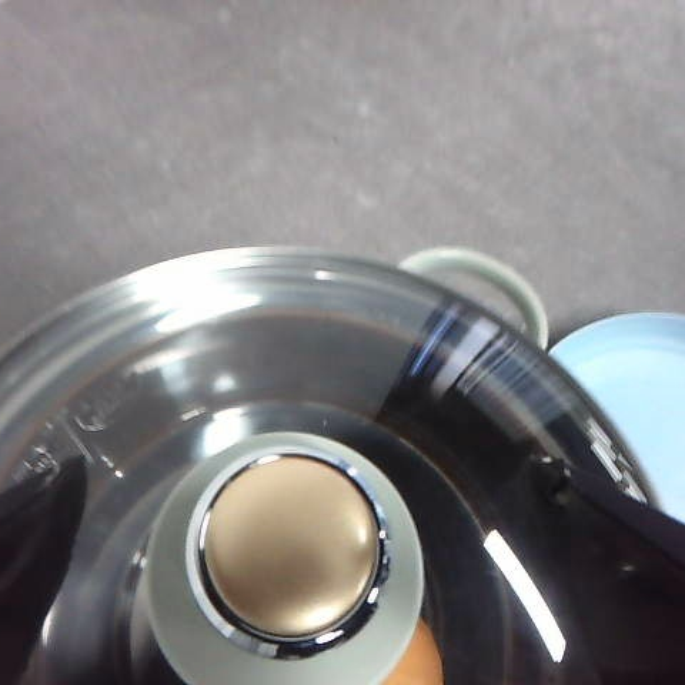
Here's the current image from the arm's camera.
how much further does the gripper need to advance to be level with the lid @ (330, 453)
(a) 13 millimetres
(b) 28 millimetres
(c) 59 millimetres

b

